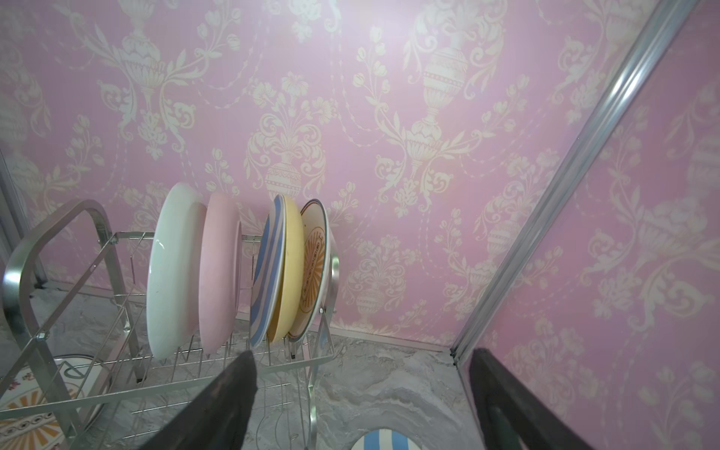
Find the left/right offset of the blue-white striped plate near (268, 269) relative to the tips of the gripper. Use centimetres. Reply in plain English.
Close to 11.9 centimeters to the left.

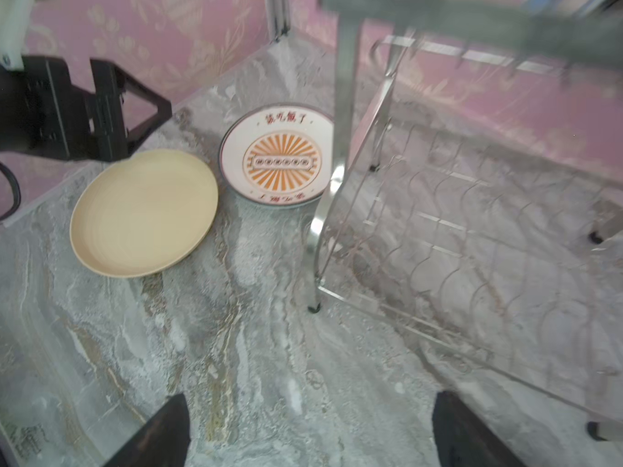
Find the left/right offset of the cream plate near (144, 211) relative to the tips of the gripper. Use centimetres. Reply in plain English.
Close to 24.3 centimeters to the left.

